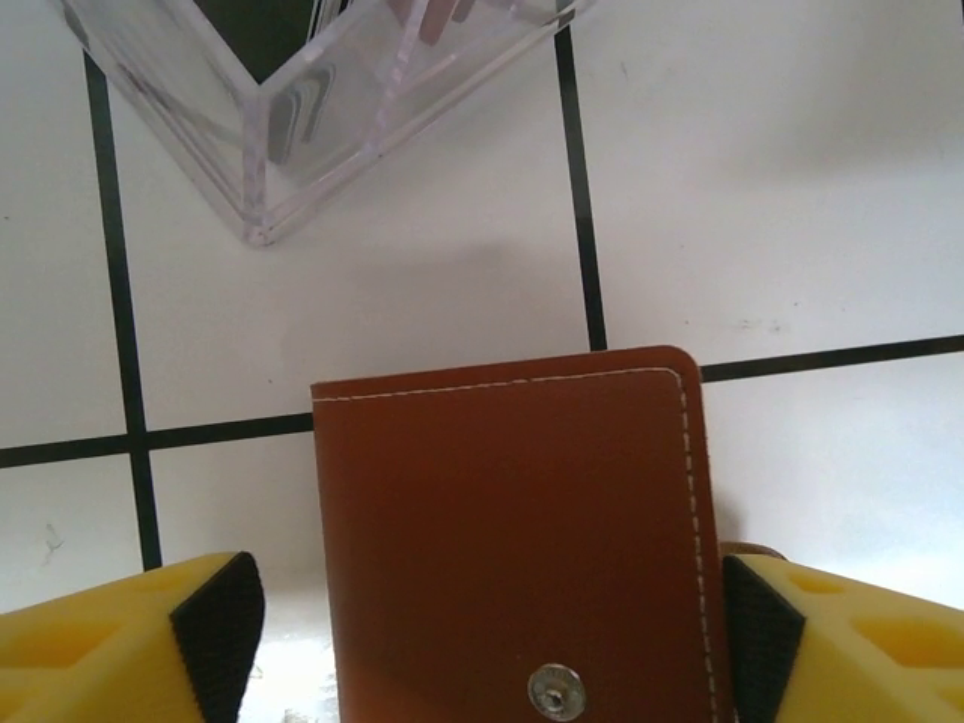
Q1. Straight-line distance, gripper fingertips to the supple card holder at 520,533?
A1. 1.4 cm

